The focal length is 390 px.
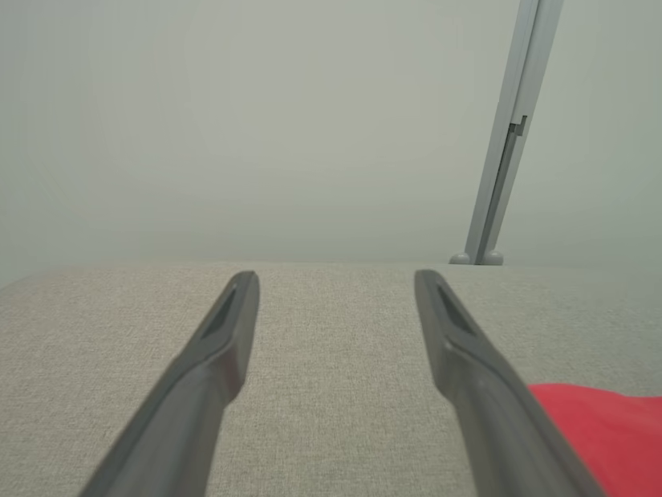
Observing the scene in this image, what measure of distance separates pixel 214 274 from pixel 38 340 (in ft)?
0.54

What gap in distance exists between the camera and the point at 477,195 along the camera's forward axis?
2.389 ft

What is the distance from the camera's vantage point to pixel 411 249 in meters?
0.77

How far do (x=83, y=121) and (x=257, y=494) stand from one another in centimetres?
66.5

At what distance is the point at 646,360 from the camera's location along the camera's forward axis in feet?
1.00

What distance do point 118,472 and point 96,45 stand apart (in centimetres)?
71.8

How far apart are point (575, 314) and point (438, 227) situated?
40.3 centimetres

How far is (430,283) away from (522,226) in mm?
762

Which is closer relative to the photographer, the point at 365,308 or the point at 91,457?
the point at 91,457

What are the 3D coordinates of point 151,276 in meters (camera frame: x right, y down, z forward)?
(-0.192, 0.030, 0.425)

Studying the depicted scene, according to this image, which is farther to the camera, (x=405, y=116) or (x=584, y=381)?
(x=405, y=116)

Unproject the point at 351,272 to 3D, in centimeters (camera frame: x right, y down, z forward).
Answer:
(2.5, 2.6, 43.3)

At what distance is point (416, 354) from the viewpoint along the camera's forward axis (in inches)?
12.00

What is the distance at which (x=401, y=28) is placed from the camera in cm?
60.1

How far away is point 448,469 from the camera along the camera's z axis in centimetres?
21.9

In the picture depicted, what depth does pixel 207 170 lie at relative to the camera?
690 mm

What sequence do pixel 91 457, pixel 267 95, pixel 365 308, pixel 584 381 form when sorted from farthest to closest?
pixel 267 95, pixel 365 308, pixel 584 381, pixel 91 457

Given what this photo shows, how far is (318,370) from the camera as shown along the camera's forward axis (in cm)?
28.8

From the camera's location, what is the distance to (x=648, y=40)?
2.011ft

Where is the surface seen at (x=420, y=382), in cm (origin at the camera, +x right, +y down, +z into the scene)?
(6.5, 9.7, 27.8)

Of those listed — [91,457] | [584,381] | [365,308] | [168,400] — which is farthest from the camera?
[365,308]

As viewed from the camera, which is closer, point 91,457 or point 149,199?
point 91,457

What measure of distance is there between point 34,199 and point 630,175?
3.613 ft
